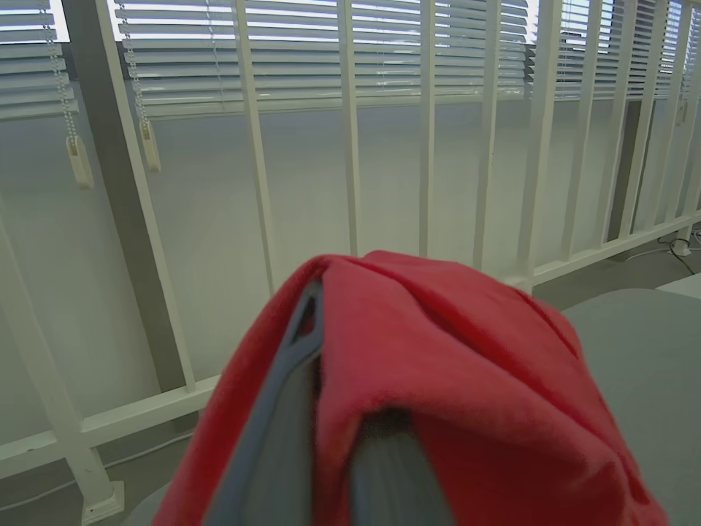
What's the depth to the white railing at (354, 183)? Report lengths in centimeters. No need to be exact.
Its depth is about 68 cm.

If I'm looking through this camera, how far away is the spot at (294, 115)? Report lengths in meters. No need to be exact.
0.80 m or so.

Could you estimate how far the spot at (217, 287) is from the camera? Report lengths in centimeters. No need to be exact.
The depth is 83 cm.

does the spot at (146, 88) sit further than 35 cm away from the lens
Yep.

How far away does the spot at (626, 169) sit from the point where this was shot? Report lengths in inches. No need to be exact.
The depth is 53 in.

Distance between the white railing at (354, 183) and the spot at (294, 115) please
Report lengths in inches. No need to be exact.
Roughly 10 in in a straight line.

